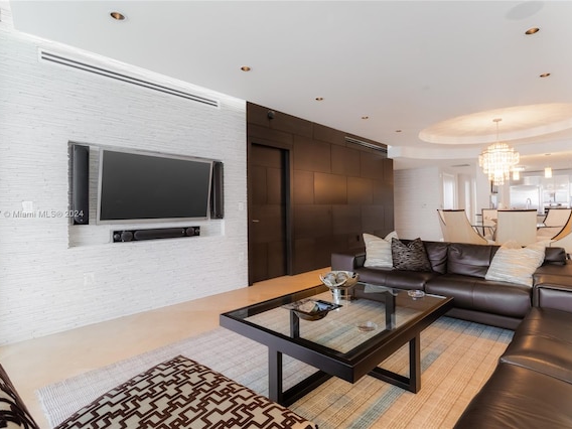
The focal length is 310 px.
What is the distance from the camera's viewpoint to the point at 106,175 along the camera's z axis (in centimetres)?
324

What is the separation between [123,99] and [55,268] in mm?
1947

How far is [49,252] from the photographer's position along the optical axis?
298 cm

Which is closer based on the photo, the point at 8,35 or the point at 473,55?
the point at 8,35

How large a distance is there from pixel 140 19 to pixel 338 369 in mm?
3051

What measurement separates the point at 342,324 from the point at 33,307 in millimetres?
2896

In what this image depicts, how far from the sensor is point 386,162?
7.96m

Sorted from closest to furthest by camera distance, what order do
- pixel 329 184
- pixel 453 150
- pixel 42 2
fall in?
pixel 42 2, pixel 329 184, pixel 453 150

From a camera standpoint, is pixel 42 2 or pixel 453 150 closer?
pixel 42 2

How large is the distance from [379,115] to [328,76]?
6.51 feet

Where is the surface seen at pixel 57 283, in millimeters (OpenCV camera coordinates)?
(-2271, 686, 3017)

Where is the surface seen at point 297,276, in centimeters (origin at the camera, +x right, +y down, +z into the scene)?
(20, 108, 543)

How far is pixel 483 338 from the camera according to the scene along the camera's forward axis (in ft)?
9.33

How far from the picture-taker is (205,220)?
427 centimetres

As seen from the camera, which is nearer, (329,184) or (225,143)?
(225,143)

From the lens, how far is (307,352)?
1.61 metres

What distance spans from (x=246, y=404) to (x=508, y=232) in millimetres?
5825

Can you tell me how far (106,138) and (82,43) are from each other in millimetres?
912

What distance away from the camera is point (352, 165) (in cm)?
684

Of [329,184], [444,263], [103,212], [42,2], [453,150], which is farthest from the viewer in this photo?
[453,150]

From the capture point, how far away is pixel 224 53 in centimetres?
322

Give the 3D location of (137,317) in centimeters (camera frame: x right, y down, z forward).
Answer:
(-166, 115, 342)

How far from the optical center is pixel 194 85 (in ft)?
13.3
